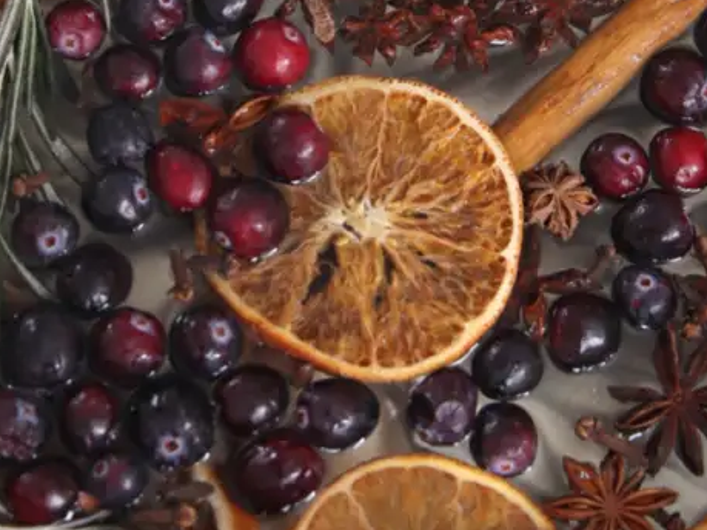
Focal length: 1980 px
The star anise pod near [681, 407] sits 0.389 m from the camera.
